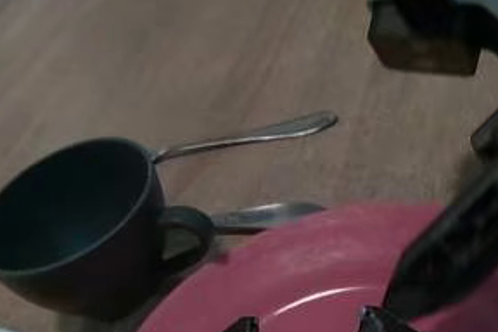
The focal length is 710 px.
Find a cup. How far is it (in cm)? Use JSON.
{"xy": [75, 230], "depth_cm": 39.9}
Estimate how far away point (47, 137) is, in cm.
54.8
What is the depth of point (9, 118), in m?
0.596
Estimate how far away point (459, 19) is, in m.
0.261
